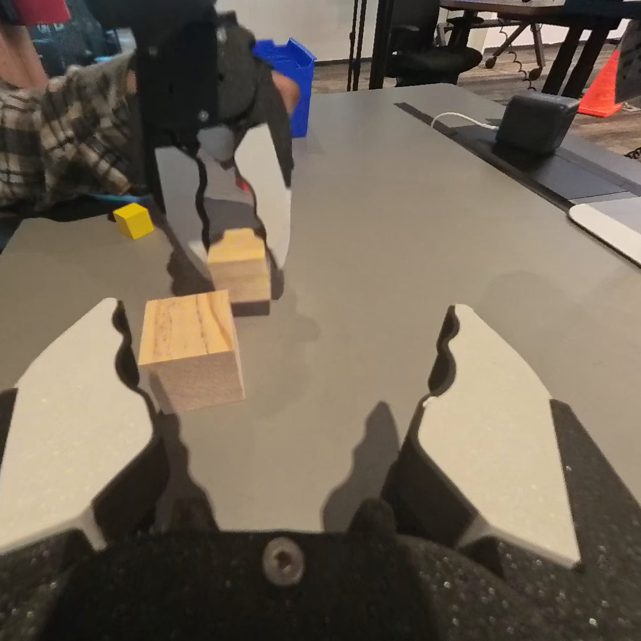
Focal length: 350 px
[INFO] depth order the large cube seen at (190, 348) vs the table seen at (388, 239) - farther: table
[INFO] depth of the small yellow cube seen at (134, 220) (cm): 33.2
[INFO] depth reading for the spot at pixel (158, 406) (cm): 21.2
